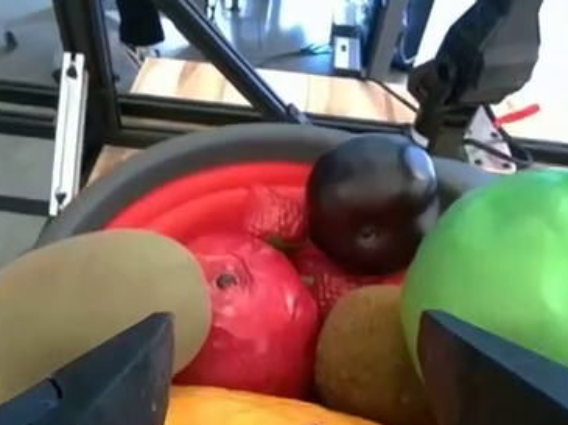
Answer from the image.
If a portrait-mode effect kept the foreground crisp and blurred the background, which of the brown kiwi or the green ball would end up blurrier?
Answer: the brown kiwi
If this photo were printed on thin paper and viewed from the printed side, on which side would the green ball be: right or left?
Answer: right
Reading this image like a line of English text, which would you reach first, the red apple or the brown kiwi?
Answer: the red apple
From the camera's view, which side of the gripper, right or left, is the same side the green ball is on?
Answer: right
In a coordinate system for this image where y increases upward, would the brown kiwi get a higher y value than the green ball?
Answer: no
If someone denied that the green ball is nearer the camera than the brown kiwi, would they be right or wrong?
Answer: wrong
